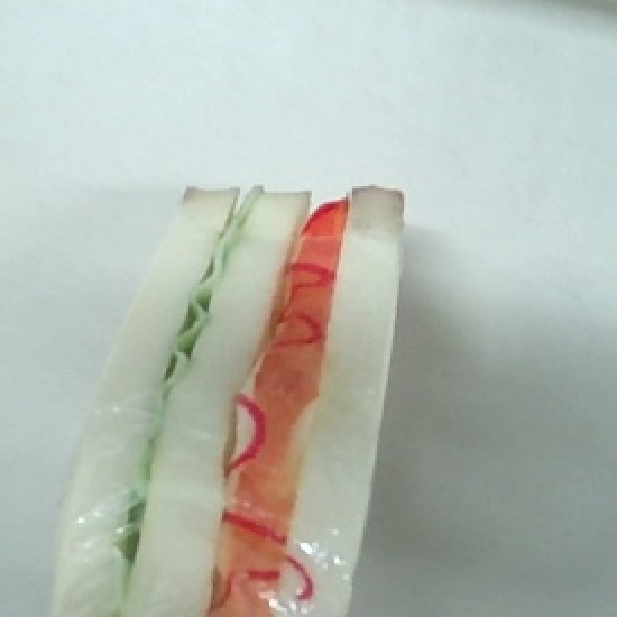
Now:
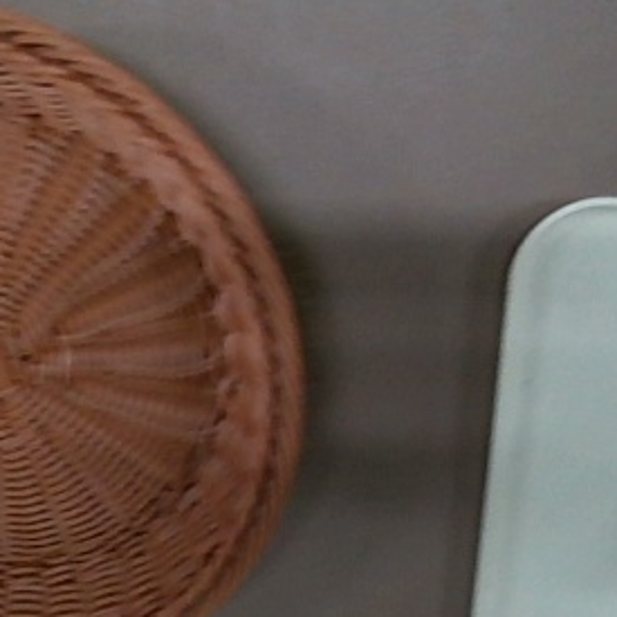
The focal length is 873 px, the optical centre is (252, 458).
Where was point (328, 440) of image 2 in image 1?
out of view
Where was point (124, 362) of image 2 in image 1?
out of view
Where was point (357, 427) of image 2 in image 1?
out of view
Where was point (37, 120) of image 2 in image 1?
out of view
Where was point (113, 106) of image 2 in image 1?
out of view
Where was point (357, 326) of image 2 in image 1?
out of view
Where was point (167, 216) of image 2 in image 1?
out of view
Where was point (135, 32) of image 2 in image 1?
out of view
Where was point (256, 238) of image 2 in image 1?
out of view
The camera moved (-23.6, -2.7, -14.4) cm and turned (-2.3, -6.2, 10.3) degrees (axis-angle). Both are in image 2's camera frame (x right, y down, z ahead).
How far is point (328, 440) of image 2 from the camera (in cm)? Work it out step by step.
Same point in image 1: out of view, so can't triangulate
Estimated depth ≈ 40.8 cm
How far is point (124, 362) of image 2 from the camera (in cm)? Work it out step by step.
Same point in image 1: out of view, so can't triangulate
Estimated depth ≈ 39.4 cm
